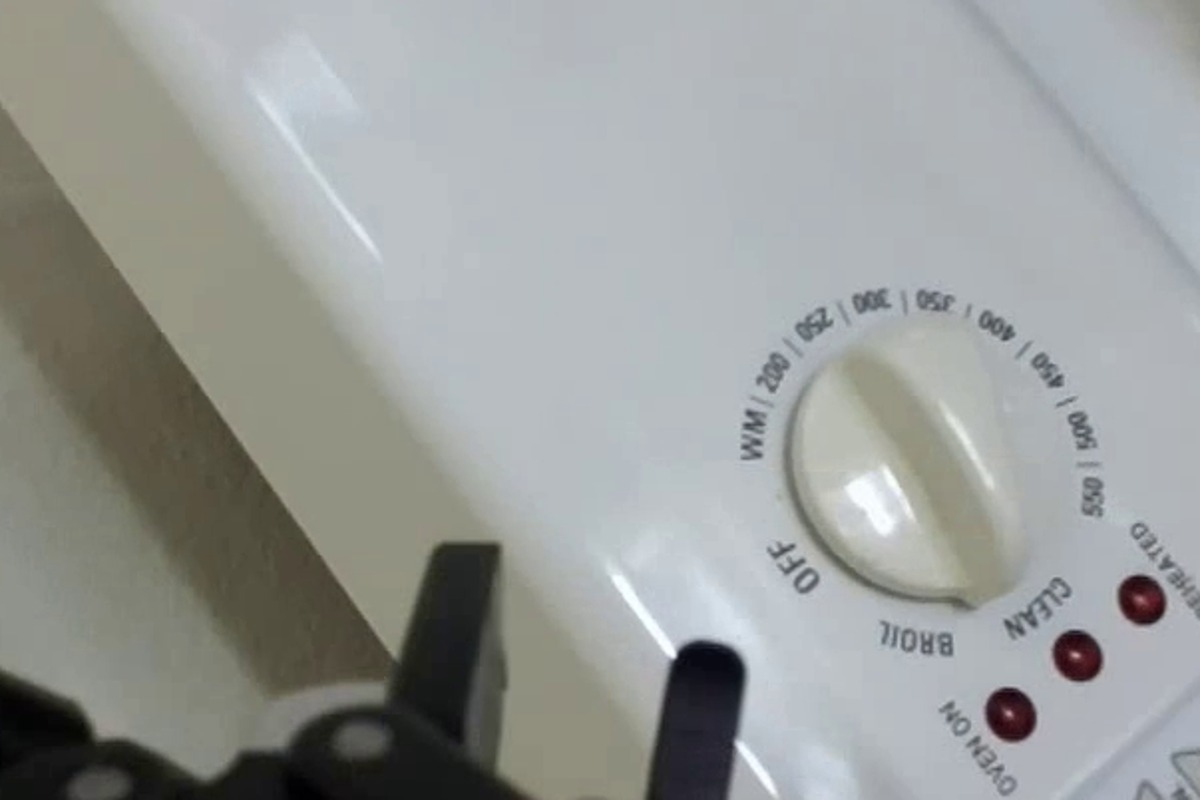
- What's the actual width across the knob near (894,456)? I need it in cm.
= 4.1
